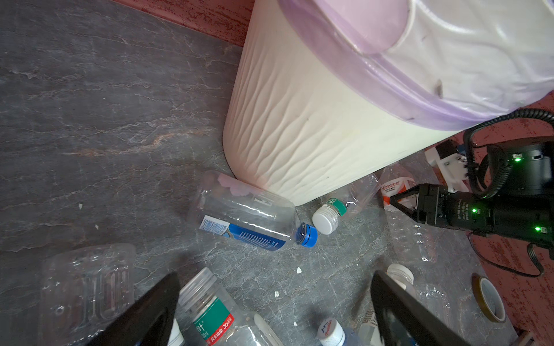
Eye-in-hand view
Tell the distance of the fingers tips to the blue-capped bottle seen at [235, 210]. Tell me briefly. Answer: 14 cm in a straight line.
